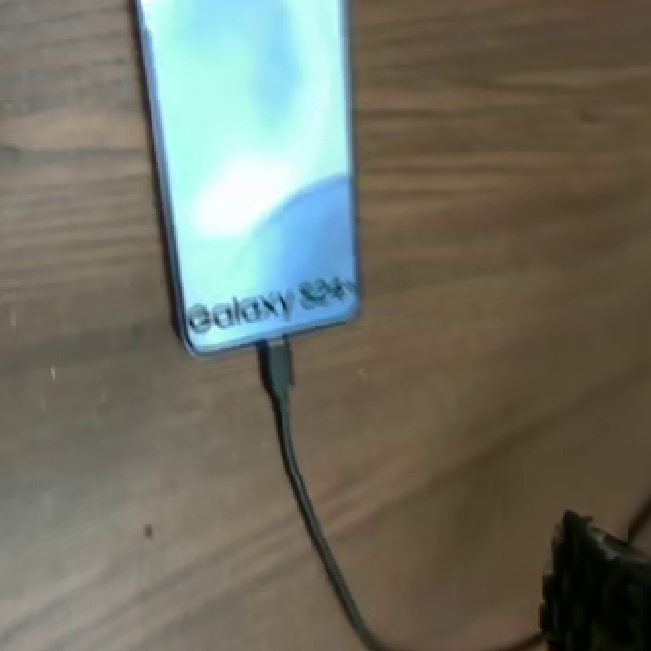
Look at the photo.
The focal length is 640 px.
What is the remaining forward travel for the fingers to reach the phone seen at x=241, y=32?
0.160 m
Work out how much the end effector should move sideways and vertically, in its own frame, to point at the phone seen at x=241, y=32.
left 0.004 m, up 0.068 m
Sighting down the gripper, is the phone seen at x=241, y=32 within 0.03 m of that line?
no
